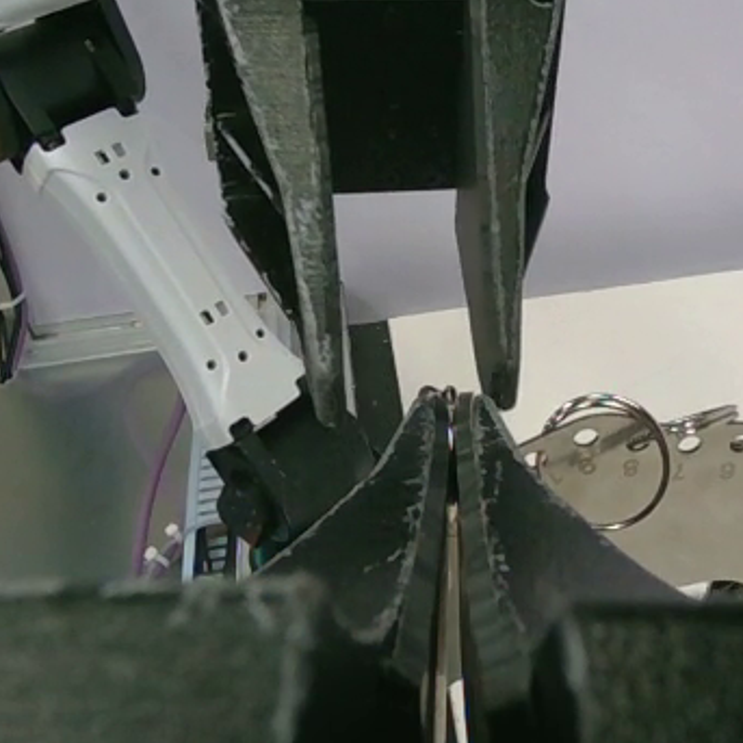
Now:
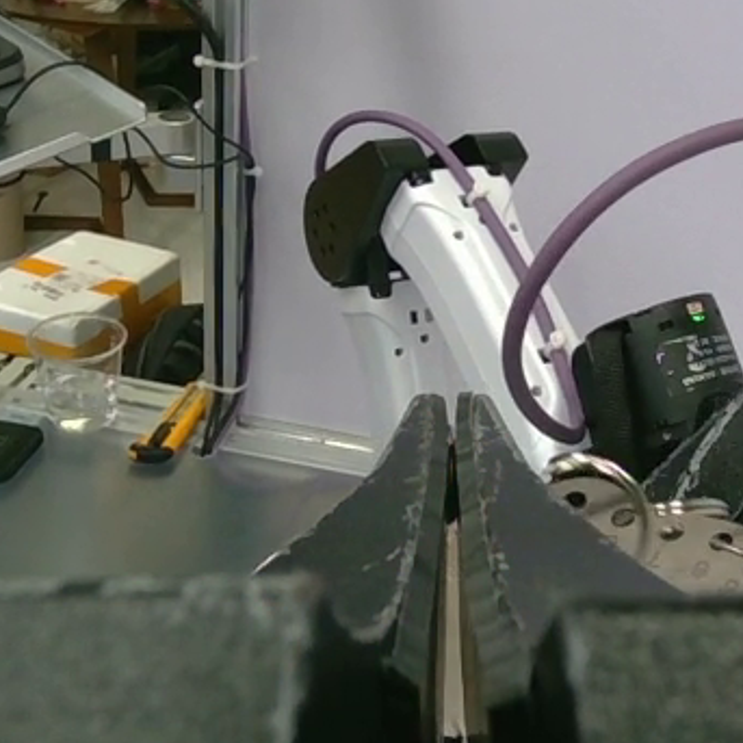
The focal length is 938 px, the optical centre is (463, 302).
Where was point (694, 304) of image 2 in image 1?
moved
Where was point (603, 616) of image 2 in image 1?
on the gripper
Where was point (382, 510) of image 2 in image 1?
on the gripper
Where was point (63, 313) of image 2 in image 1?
out of view
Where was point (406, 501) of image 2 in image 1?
on the gripper
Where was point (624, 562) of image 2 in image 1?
on the gripper
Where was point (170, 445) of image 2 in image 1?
out of view
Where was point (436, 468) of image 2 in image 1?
on the gripper
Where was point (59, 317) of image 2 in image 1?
out of view
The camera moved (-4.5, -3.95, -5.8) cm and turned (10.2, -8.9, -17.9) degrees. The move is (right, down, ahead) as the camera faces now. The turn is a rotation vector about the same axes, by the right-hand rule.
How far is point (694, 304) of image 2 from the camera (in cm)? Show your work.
In image 1: it moved, so can't triangulate
Estimated depth ≈ 37.6 cm
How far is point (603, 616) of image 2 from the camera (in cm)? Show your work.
In image 1: it moves with the camera, so can't triangulate
Estimated depth ≈ 3.2 cm
